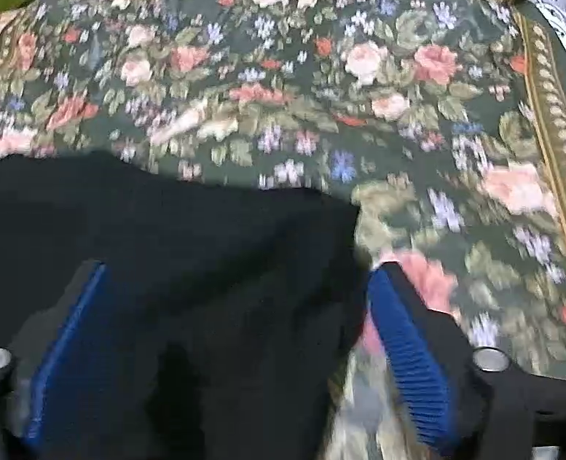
Compare the depth of the point at 556,246 and the point at 44,39; which is closer to the camera? Answer: Going with the point at 556,246.
The point at 352,404: more than 70 mm from the lens or not? Yes or no? Answer: Yes
is the point at 252,106 closer than 200 mm to the camera
Yes or no? Answer: No
Between the point at 272,131 and the point at 31,404, which is further from where the shot was taken? Answer: The point at 272,131, by depth.
What's the depth of the point at 74,317 in this frame? Answer: 84 mm.
